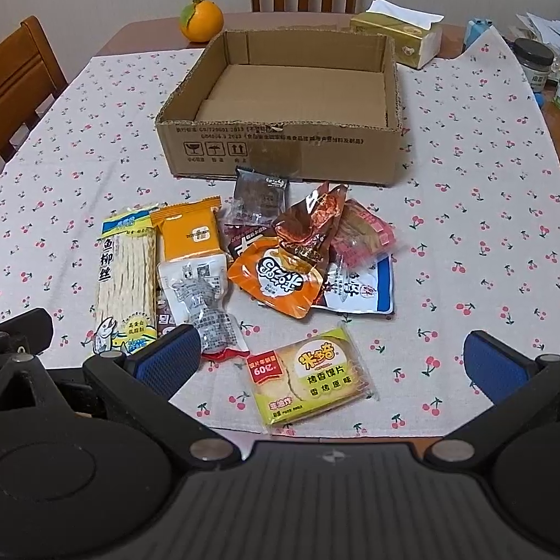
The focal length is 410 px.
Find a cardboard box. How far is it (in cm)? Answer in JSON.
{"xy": [287, 103], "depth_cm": 51.8}
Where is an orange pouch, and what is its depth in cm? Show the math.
Position in the image: (275, 277)
Opposite edges: (244, 252), (312, 303)
Apparent size = √((312 - 244)² + (303 - 252)²) = 85 px
Real size ≈ 7.4 cm
Distance = focal length · real size / apparent size = 410 · 7.4 / 85 = 35.7 cm
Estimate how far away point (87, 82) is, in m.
0.585
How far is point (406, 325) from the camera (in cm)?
34.4
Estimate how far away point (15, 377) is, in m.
0.067
